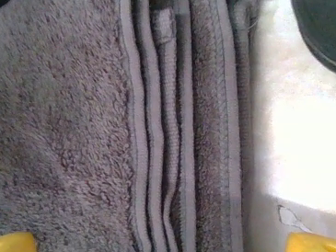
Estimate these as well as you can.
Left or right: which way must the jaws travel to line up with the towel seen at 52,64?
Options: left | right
left
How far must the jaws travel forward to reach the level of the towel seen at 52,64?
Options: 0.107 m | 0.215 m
0.107 m
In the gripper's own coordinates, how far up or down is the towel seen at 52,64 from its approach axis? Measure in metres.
Up: 0.015 m
